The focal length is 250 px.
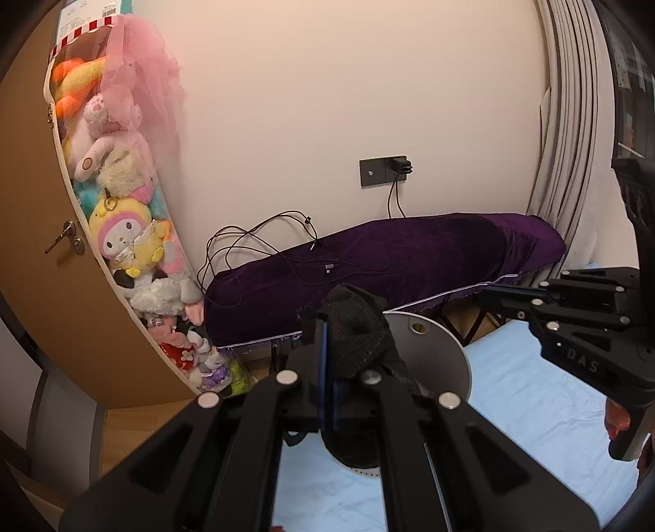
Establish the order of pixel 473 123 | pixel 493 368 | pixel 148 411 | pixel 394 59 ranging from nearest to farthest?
pixel 493 368
pixel 394 59
pixel 473 123
pixel 148 411

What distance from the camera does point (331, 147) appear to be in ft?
2.282

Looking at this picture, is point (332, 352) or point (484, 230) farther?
point (484, 230)

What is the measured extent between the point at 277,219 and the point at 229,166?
9.02 inches

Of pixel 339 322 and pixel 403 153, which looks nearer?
pixel 339 322

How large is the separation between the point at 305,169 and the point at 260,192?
15.1 cm

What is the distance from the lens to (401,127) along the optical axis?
70.6cm

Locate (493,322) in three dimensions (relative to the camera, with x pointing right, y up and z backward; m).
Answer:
(0.926, -0.316, -1.184)

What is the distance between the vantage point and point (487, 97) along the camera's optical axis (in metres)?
0.686

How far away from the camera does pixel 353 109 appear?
2.111ft

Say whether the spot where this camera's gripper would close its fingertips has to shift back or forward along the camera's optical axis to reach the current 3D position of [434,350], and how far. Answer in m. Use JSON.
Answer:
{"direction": "forward", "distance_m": 0.243}

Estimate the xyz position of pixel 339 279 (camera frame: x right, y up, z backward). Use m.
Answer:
(0.027, -0.035, -0.672)

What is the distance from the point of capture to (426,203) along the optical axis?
88.4cm

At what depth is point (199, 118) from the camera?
54.0 cm

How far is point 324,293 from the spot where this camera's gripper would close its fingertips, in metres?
0.529

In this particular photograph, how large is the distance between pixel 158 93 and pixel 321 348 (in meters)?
0.634

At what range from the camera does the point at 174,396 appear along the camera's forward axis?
963mm

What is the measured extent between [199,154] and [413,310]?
0.781 meters

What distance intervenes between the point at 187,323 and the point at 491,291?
0.759m

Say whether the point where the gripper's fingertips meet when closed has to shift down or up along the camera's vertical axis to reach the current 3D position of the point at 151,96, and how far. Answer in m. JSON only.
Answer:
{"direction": "up", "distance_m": 0.428}

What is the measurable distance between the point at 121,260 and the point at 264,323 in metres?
0.401

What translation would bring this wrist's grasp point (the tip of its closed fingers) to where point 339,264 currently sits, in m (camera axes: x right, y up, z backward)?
(0.027, 0.041, -0.579)

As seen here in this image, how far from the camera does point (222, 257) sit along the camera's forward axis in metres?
0.781

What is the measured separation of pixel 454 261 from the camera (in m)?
0.704

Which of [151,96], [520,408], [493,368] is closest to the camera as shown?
[151,96]

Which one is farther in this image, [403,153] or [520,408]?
[403,153]

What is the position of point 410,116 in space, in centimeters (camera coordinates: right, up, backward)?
(26.5, 49.1, -69.0)
